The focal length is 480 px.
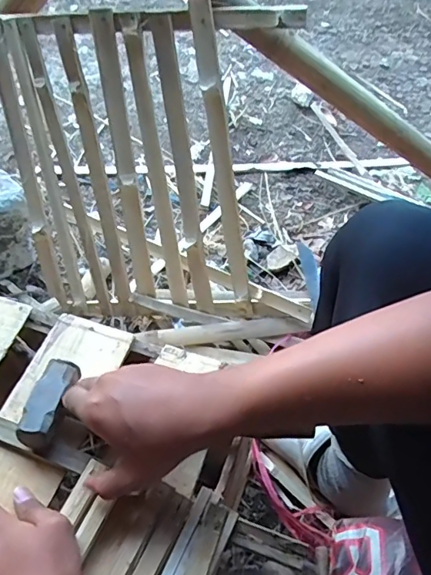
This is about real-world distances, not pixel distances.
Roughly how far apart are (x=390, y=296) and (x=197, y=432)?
0.666ft

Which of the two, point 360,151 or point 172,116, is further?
point 360,151

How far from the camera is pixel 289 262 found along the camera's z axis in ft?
3.355

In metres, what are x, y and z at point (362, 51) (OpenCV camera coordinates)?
(0.443, -0.712, 1.458)

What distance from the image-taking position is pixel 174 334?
2.819ft

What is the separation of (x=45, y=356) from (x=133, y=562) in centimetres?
22.8

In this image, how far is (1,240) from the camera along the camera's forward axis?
0.889 metres

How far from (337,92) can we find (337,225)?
417 mm

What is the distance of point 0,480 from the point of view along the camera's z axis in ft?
1.495

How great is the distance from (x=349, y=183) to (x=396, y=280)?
2.485 ft

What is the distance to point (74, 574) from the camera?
386 mm

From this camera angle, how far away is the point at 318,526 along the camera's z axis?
2.356 feet

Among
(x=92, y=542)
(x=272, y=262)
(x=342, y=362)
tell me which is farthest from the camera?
(x=272, y=262)

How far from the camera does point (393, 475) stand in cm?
46.8

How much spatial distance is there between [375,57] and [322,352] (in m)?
1.363

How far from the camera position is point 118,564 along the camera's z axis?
0.402 meters

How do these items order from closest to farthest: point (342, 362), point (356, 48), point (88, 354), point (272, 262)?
point (342, 362)
point (88, 354)
point (272, 262)
point (356, 48)

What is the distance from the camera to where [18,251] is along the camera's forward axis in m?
0.943

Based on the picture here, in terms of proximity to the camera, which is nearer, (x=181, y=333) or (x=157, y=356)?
(x=157, y=356)

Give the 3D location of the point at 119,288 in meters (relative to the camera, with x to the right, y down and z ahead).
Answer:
(-0.177, 0.002, 0.901)

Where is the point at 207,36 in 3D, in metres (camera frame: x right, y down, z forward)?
(-0.010, -0.328, 0.635)

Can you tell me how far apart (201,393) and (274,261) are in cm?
69.1

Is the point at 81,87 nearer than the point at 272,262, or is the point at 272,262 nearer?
the point at 81,87
